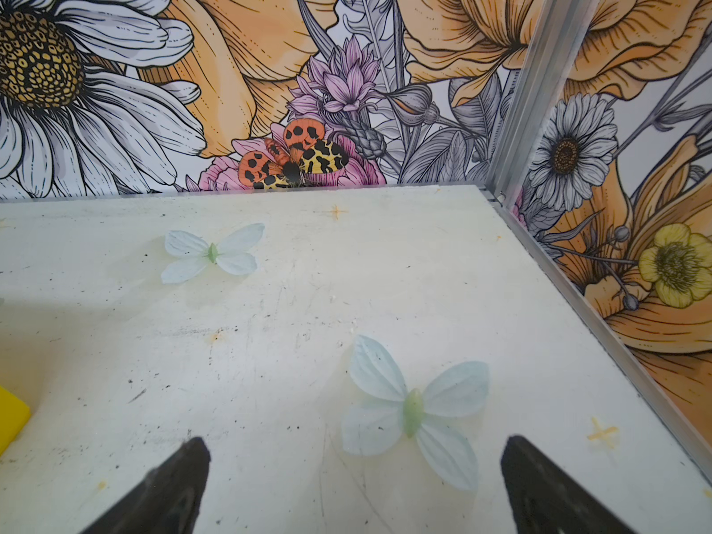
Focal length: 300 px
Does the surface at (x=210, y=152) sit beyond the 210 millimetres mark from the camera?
Yes.
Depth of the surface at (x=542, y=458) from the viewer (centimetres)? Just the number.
7.9
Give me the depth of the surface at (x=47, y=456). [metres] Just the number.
0.174
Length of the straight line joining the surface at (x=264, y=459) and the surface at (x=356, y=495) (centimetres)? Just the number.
5.8
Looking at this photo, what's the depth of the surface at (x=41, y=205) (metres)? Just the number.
0.365
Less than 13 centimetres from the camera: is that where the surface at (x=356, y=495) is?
No.
